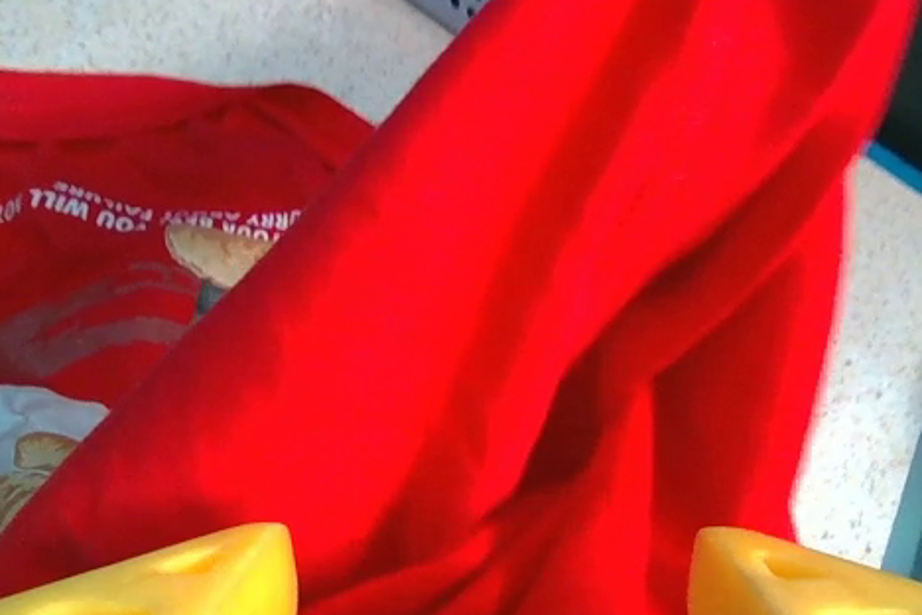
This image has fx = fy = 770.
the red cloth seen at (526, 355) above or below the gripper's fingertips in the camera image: above
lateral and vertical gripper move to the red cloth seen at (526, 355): right by 0.005 m, up by 0.018 m
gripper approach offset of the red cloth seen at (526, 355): 0.019 m
